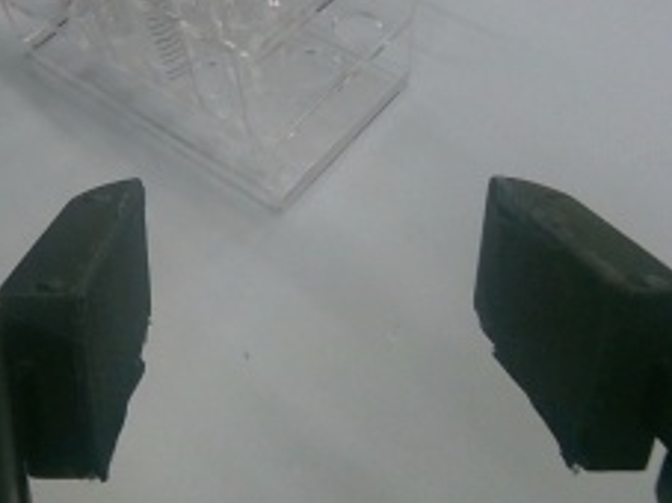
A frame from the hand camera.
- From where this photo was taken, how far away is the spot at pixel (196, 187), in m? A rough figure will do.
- The spot at pixel (196, 187) appears at a camera distance of 0.23 meters.
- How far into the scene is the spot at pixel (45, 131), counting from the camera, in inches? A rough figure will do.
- From the viewpoint of this photo, the spot at pixel (45, 131) is 10 inches away.
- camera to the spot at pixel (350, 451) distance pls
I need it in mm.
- From the lens, the spot at pixel (350, 451) is about 184 millimeters away.
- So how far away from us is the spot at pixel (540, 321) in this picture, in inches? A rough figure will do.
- The spot at pixel (540, 321) has a depth from the camera of 4 inches.
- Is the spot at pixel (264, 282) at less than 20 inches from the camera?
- yes
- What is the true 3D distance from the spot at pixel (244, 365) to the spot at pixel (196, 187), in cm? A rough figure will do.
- The spot at pixel (244, 365) and the spot at pixel (196, 187) are 7 centimeters apart.
